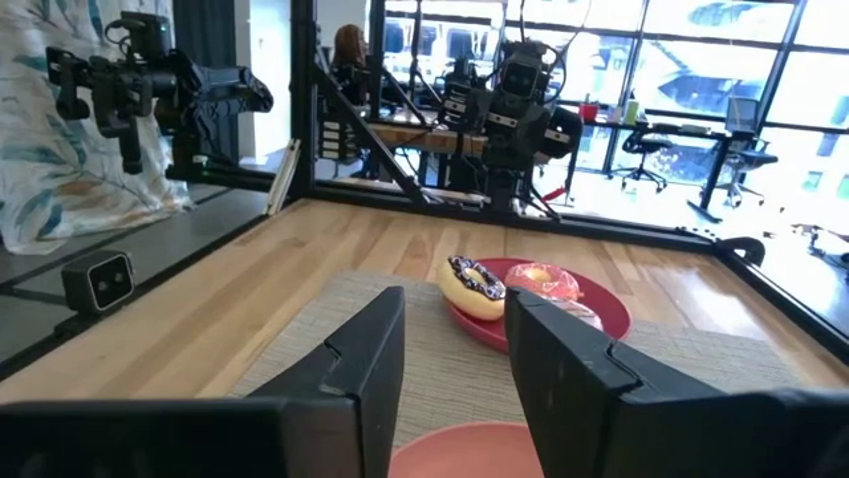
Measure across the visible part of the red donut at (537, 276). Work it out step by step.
Physical span ≈ 7.9 cm
Opposite edges: (511, 269), (579, 290)
Span in pixels = √((579 - 511)² + (290 - 269)²) = 71 px
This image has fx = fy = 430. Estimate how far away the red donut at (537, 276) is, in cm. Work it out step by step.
Distance = focal length · physical span / span in pixels = 430 · 7.9 / 71 = 47.8 cm
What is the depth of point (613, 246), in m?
0.713
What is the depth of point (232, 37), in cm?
350.6
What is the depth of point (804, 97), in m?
3.394
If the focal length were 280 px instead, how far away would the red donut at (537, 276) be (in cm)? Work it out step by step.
Distance = focal length · physical span / span in pixels = 280 · 7.9 / 71 = 31.2 cm
